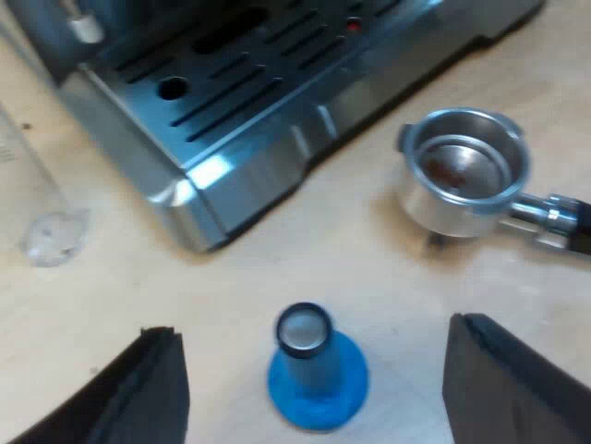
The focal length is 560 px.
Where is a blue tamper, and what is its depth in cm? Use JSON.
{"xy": [317, 370], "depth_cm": 22.9}
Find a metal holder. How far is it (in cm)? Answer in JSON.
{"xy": [463, 171], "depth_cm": 28.7}
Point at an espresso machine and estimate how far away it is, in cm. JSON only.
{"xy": [249, 102], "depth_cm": 31.3}
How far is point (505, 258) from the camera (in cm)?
30.8
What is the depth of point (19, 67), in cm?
44.1
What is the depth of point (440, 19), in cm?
34.0
